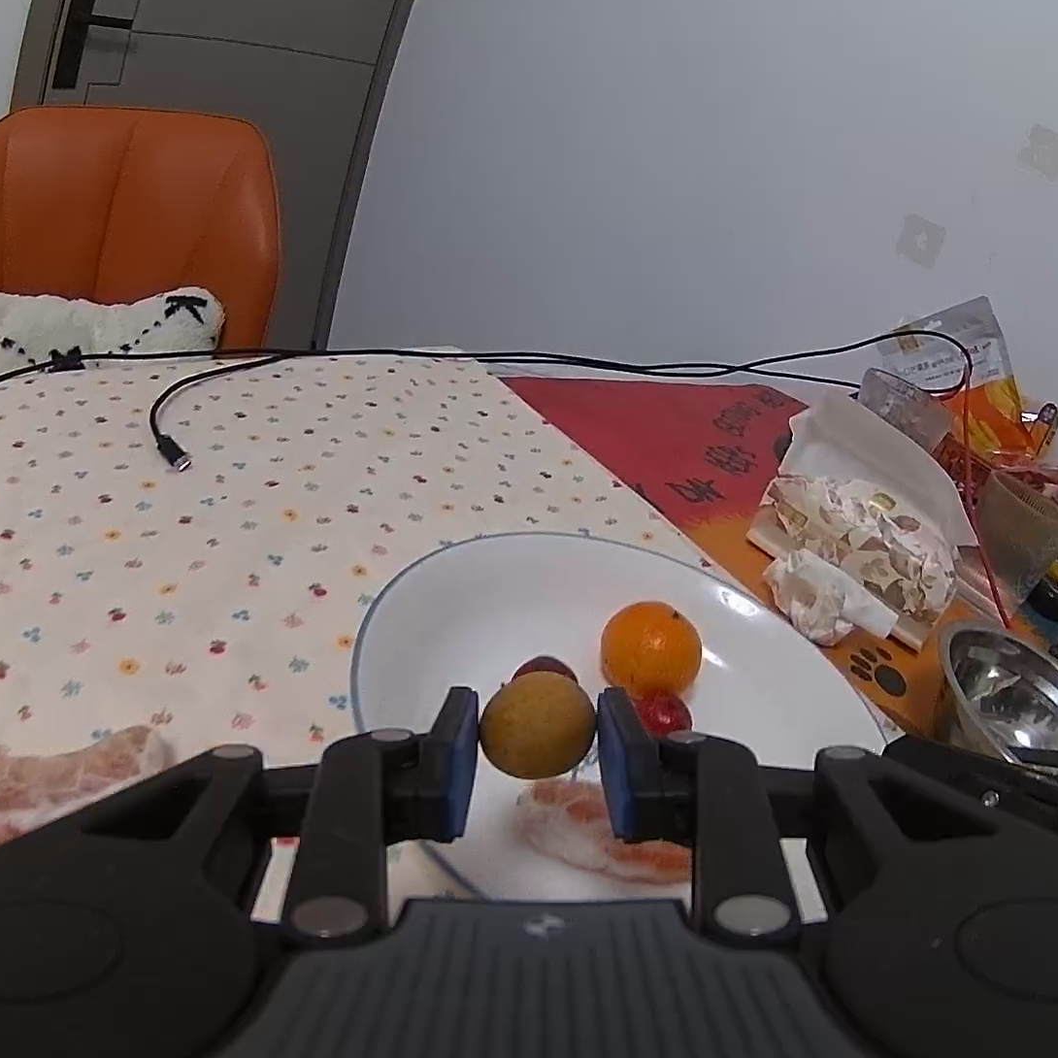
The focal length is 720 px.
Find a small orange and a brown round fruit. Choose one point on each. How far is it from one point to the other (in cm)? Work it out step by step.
Small orange: at (653, 649), depth ≈ 27.7 cm
Brown round fruit: at (540, 719), depth ≈ 14.4 cm
Difference in the image plane ≈ 4.4 cm
Depth difference = 27.7 − 14.4 = 13.3 cm
Total distance = √(difference in the image plane² + depth difference²) = √(4.4² + 13.3²) = 14.0 cm
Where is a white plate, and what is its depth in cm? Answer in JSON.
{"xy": [480, 606], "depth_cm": 28.6}
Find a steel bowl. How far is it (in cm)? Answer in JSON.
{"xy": [1009, 702], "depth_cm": 34.6}
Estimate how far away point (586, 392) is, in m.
0.62
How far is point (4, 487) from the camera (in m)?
0.28
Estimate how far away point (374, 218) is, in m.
1.57
